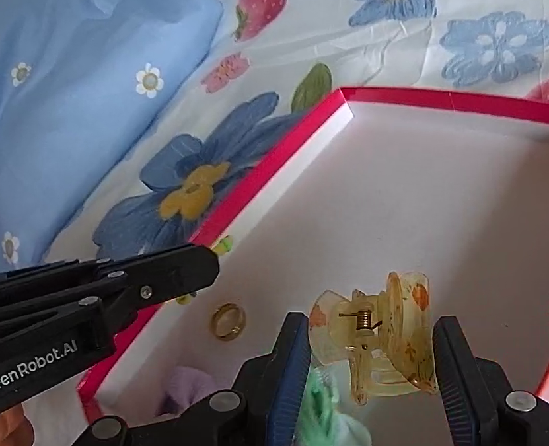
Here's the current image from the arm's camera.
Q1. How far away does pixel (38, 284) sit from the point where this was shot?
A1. 6.5 in

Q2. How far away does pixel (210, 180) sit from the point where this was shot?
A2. 14.6 in

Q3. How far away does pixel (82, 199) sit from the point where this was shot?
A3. 21.3 in

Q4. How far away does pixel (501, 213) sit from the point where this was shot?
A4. 7.1 in

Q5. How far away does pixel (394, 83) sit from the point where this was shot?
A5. 13.5 in

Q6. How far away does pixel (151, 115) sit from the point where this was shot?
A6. 22.8 in

